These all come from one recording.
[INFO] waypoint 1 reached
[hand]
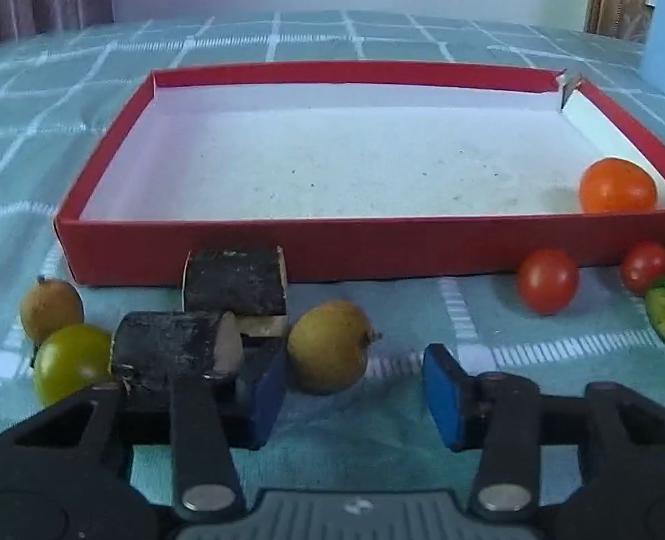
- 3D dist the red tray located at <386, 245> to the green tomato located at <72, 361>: 11.7cm
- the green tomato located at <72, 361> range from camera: 13.1cm
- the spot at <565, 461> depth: 13.2cm
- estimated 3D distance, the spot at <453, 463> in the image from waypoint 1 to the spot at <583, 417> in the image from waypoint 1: 6.1cm
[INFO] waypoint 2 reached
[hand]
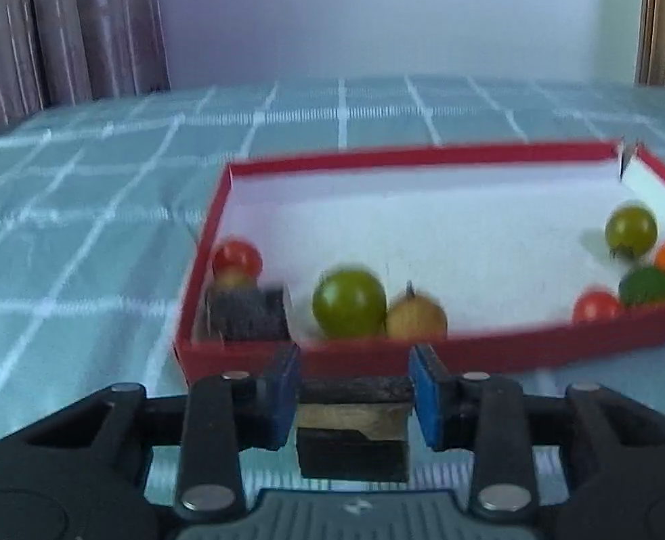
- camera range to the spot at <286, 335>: 20.1cm
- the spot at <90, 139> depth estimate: 49.7cm
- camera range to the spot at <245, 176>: 33.7cm
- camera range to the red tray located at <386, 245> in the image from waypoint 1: 18.8cm
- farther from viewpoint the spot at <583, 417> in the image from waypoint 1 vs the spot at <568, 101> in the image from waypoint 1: The spot at <568, 101> in the image from waypoint 1
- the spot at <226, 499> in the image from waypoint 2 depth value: 6.3cm
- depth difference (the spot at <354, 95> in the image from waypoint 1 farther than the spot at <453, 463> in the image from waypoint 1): 19.4cm
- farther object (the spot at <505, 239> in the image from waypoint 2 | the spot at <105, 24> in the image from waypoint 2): The spot at <105, 24> in the image from waypoint 2
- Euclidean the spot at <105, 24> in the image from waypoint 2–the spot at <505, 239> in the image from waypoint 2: 113.9cm
